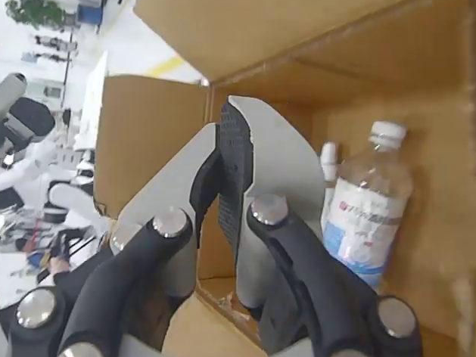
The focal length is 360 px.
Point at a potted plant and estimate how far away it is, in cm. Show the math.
Location: (35, 10)
Edges: (6, 13), (73, 13)
Apparent size = 73 − 6 = 67 px
Actual size ≈ 108.4 cm
Depth = focal length × actual size / apparent size = 360 × 108.4 / 67 = 582.4 cm
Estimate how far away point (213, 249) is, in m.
0.41
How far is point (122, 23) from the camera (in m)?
5.16
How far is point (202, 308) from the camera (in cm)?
36.4
